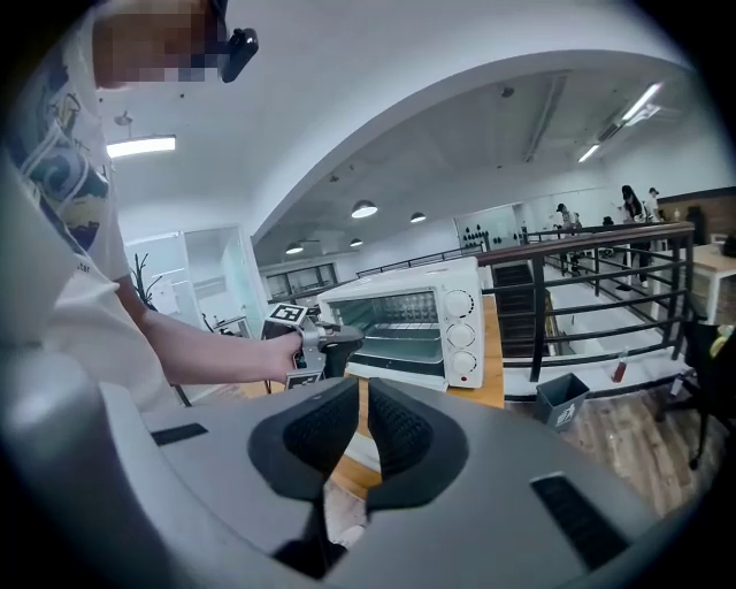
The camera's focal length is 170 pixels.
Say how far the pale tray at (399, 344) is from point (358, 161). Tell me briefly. My estimate is 361.1 cm.
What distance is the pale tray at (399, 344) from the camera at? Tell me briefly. The pale tray at (399, 344) sits about 49.0 cm away.
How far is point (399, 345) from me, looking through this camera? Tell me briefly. It's about 48.2 cm away.
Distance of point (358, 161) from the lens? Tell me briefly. Point (358, 161) sits about 291.6 cm away.
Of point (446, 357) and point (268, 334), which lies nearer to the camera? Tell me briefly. Point (268, 334) is closest.
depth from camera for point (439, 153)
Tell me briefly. Approximately 293.2 cm.
